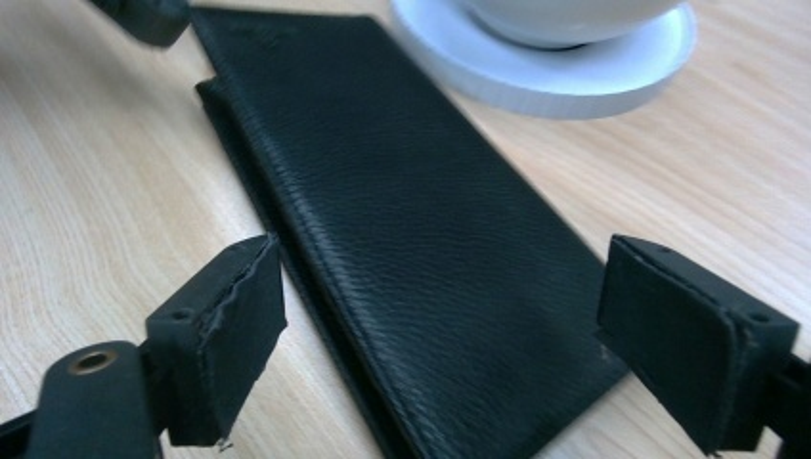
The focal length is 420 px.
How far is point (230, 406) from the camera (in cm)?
6.7
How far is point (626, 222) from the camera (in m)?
0.17
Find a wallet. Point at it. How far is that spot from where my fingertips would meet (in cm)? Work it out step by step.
Where the fingertips would meet: pixel (437, 253), depth: about 11.2 cm
Wallet: pixel (446, 274), depth: about 13.7 cm
Forward = object depth - fingertip depth = 13.7 - 11.2 = 2.5 cm
Right of the fingertips: about 0.5 cm
Down from the fingertips: about 0.8 cm
Total distance = sqrt(forward^2 + right^2 + down^2) = sqrt(2.5^2 + 0.5^2 + 0.8^2) = 2.7 cm
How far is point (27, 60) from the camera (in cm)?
19.8
